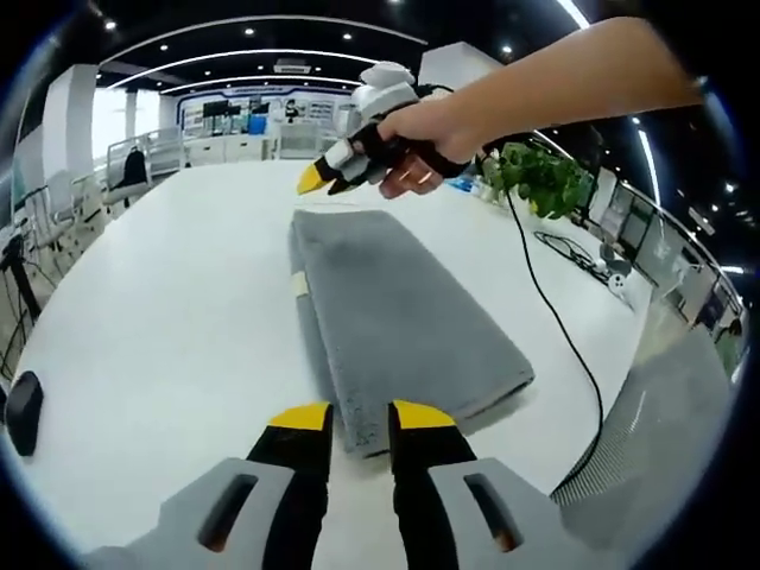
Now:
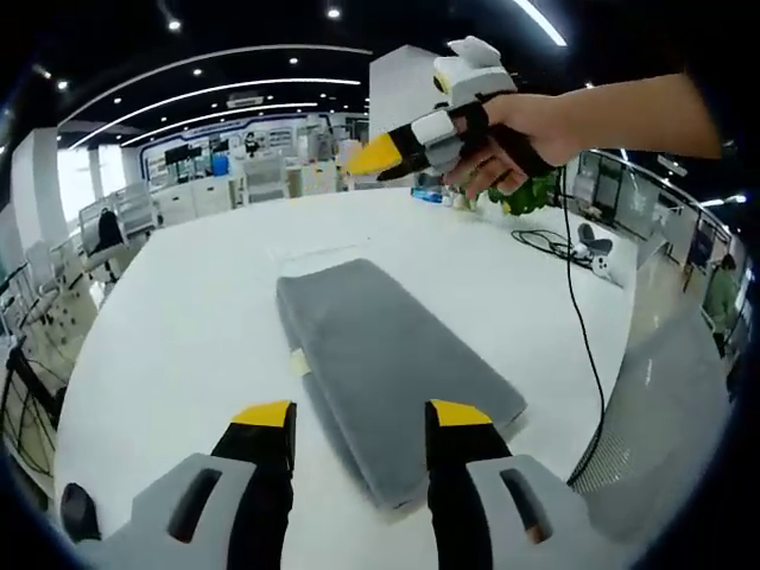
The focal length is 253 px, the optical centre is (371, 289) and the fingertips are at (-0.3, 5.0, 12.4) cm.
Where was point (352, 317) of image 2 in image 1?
[362, 254]
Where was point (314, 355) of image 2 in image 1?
[315, 279]
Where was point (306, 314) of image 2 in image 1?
[316, 243]
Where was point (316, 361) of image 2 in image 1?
[316, 285]
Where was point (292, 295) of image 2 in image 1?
[306, 226]
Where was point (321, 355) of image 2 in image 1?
[322, 281]
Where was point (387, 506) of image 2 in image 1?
[360, 453]
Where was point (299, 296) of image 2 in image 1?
[313, 228]
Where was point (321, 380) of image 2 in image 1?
[316, 302]
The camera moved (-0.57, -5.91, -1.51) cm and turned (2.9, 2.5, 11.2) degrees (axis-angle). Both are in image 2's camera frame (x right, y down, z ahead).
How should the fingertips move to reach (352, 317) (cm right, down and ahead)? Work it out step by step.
Same point in image 1: (362, 254)
Lens distortion: small
Corrected for the turn = (362, 254) rotated by (-2.9, -2.5, -11.2) degrees = (346, 270)
Disparity in y = 270 - 317 = -47 px
Pixels from centre = 270 - 289 = -19 px
Depth = (focal length * move down - pixels from centre * move ahead) / disparity = (253 * (-5.91) - (-19) * (-1.51)) / (-47) = (-1495.23 - 28.69) / (-47) = -1523.92 / (-47) = 32.4 cm
Right of the camera = (x - centre x) * depth / focal length = (352 - 371) * 32.4 / 253 = -2.4 cm
Down from the camera = (y - centre y) * depth / focal length = (317 - 289) * 32.4 / 253 = 3.6 cm
From the fingertips = (right, down, depth) - fingertips = (-2.4, 3.6, 32.4) - (-0.3, 5.0, 12.4) = (-2.1, -1.4, 20.0) cm
If I closed now, would that point be between the fingertips? no
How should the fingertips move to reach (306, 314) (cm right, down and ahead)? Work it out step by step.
Same point in image 1: (316, 243)
Lens distortion: small
Corrected for the turn = (316, 243) rotated by (-2.9, -2.5, -11.2) degrees = (298, 268)
Disparity in y = 268 - 314 = -46 px
Pixels from centre = 268 - 289 = -21 px
Depth = (focal length * move down - pixels from centre * move ahead) / disparity = (253 * (-5.91) - (-21) * (-1.51)) / (-46) = (-1495.23 - 31.71) / (-46) = -1526.94 / (-46) = 33.2 cm
Right of the camera = (x - centre x) * depth / focal length = (306 - 371) * 33.2 / 253 = -8.5 cm
Down from the camera = (y - centre y) * depth / focal length = (314 - 289) * 33.2 / 253 = 3.3 cm
From the fingertips = (right, down, depth) - fingertips = (-8.5, 3.3, 33.2) - (-0.3, 5.0, 12.4) = (-8.2, -1.7, 20.8) cm
If I closed now, would that point be between the fingertips? no
